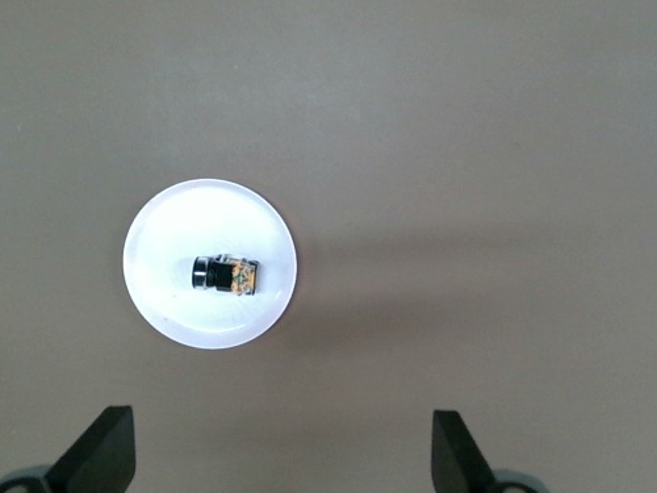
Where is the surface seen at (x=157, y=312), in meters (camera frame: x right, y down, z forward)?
(-0.190, 0.073, 0.561)

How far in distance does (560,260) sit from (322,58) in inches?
13.36

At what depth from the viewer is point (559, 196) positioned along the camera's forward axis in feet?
1.812

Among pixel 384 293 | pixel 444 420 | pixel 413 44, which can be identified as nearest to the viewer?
pixel 444 420

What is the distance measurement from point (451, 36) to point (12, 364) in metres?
0.607

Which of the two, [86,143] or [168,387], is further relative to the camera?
[168,387]

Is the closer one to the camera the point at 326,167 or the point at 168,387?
the point at 326,167

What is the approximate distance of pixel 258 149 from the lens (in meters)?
0.540

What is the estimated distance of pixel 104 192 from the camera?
546 millimetres

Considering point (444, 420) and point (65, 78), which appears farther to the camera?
point (65, 78)

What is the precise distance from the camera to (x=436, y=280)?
1.856 feet

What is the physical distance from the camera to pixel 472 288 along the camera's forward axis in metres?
0.568

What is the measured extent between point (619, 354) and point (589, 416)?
0.263ft

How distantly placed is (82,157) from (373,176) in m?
0.314

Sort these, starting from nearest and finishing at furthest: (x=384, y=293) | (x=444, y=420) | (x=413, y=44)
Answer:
(x=444, y=420), (x=413, y=44), (x=384, y=293)

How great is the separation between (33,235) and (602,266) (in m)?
0.630

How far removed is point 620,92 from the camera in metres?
0.535

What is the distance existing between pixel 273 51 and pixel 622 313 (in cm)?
47.9

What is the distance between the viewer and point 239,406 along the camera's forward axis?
0.588 m

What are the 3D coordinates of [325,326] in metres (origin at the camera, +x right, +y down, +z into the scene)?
(-0.004, 0.090, 0.573)

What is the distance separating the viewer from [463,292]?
568 millimetres

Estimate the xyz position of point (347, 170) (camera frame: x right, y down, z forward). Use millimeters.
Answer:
(20, -82, 545)

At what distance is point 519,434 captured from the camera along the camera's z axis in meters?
0.596
